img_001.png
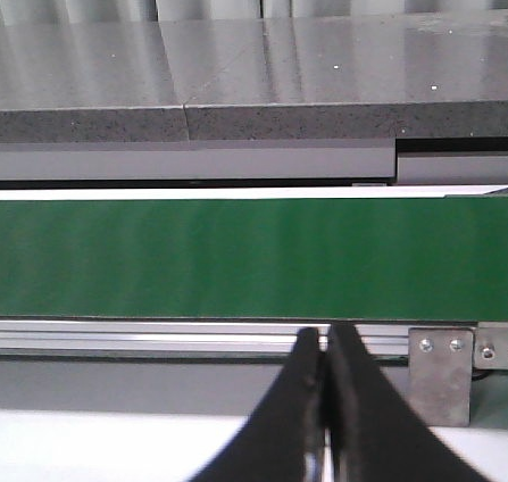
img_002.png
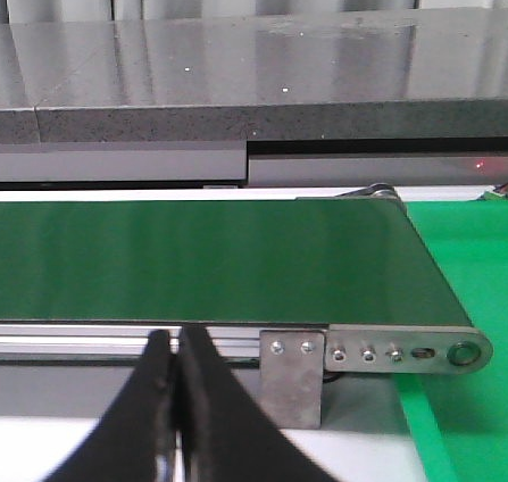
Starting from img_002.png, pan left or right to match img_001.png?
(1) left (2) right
(1)
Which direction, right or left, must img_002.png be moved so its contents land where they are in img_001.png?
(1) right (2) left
(1)
